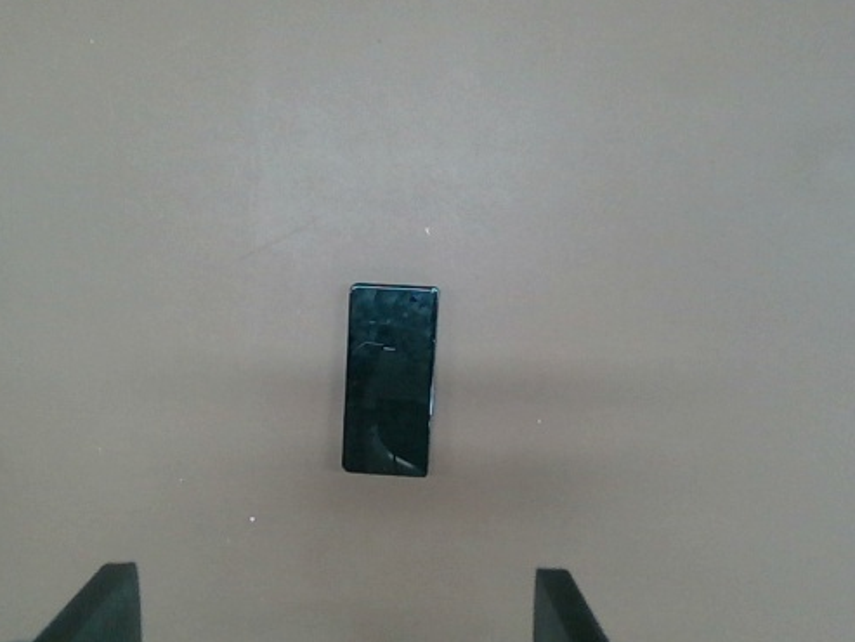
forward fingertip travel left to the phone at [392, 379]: 15.1 inches
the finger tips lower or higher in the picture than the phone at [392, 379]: lower
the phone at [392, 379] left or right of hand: right
